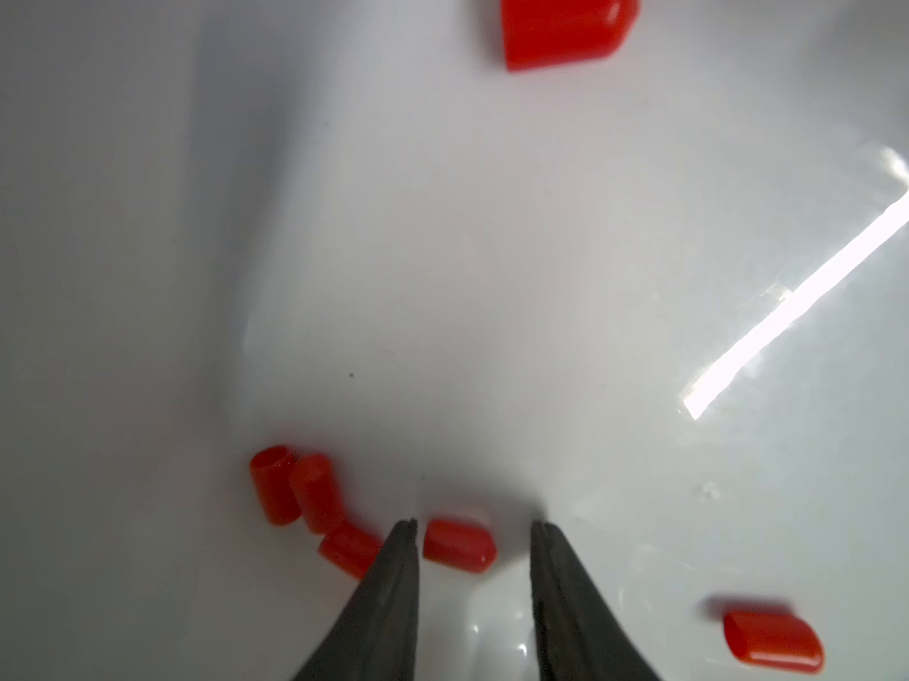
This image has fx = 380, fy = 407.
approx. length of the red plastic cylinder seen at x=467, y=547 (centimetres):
1.8
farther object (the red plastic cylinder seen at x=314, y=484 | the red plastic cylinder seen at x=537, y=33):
red plastic cylinder seen at x=314, y=484
